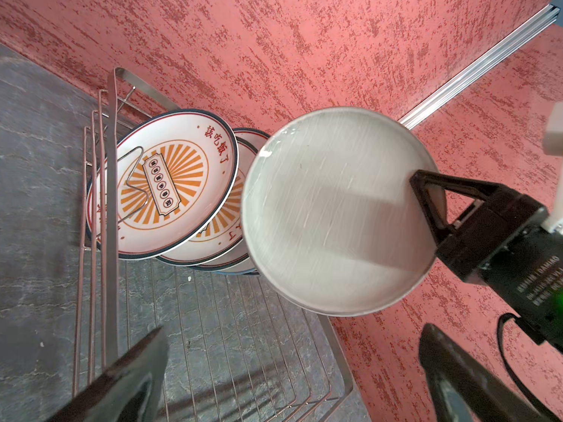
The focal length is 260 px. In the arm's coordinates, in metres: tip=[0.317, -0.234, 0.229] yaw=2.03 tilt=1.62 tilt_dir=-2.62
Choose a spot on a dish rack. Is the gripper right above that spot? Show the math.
Dish rack: pixel (111, 205)
Spot straight below the gripper: below the image
Error right in the image ≈ -0.087 m
Error up in the image ≈ 0.112 m
Image right, in the arm's axes = (cos(yaw), sin(yaw)) = (cos(2.03), sin(2.03)) = (-0.443, 0.896)
Image up, in the arm's axes = (-sin(yaw), cos(yaw)) = (-0.896, -0.443)
Move = error right · image right + error up · image up = -0.087 · (-0.443, 0.896) + 0.112 · (-0.896, -0.443) = (-0.062, -0.128) m
New position = tip + move = (0.317, -0.234) + (-0.062, -0.128) = (0.255, -0.362) m
Length of the move = √((-0.062)² + (-0.128)²) = 0.142 m
Lined up (within 0.02 m)? 0.142 ≥ 0.02, so no
